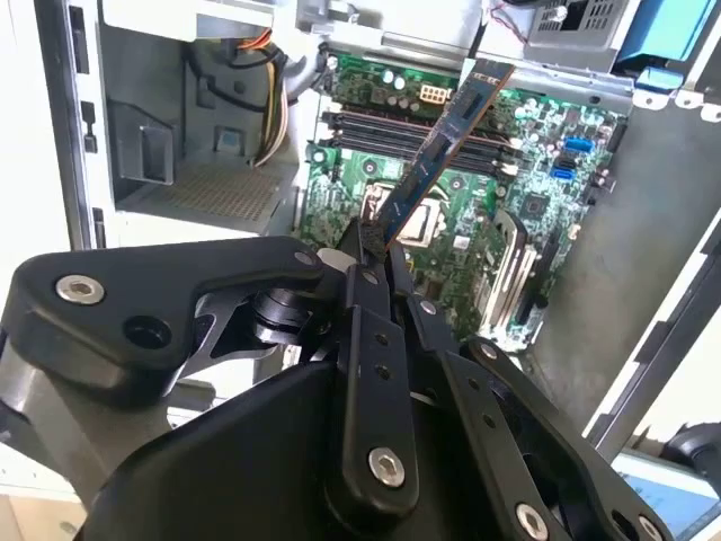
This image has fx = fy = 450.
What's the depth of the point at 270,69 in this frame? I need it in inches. 13 in from the camera.
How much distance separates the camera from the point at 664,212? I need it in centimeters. It's 30 cm away.
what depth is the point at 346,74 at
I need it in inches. 13 in from the camera.
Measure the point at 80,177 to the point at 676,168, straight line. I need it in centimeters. 36 cm
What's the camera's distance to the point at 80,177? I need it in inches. The depth is 9 in.
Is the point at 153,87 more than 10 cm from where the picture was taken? Yes.
